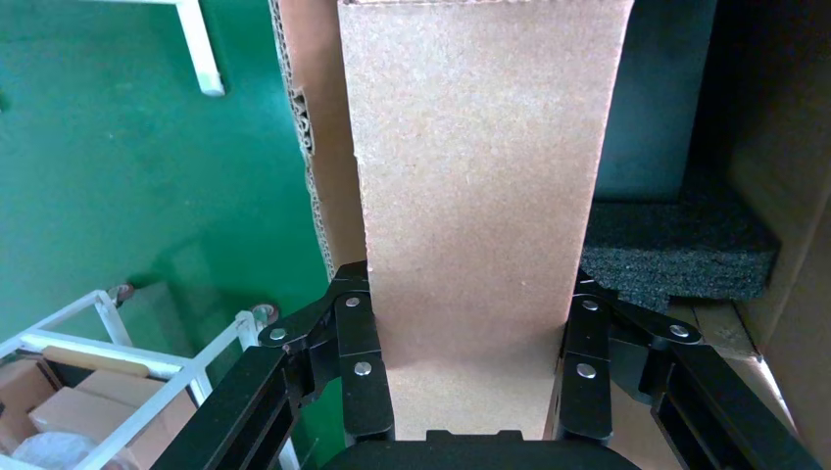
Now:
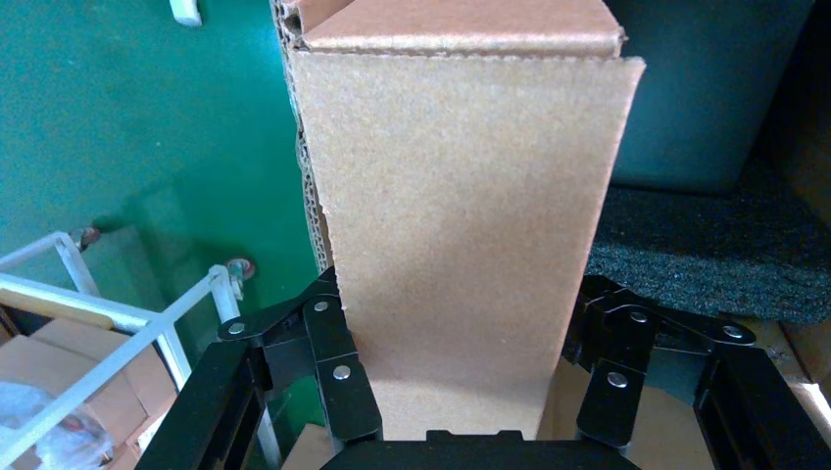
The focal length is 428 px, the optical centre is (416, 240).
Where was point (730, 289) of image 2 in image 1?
[673, 274]
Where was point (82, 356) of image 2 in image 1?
[122, 404]
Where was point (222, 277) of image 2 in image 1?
[249, 322]
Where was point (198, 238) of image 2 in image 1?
[223, 287]
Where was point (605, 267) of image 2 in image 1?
hidden
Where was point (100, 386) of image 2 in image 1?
[139, 430]
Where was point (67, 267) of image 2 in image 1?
[104, 323]
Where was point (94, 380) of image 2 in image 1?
[134, 425]
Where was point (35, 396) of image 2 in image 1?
[80, 443]
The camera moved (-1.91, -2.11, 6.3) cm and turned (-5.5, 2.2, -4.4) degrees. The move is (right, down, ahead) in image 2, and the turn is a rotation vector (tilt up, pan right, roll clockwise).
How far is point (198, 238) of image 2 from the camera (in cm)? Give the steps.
Same point in image 1: (223, 287)
Lens distortion: small
Corrected for the turn = (223, 287) rotated by (5.5, -2.2, 4.4) degrees = (202, 230)
Disparity in y = 230 - 238 = -8 px, too small to triangulate
Estimated depth ≈ 124.1 cm
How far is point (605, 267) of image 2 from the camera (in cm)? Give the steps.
Same point in image 1: hidden, so can't triangulate
Estimated depth ≈ 28.5 cm
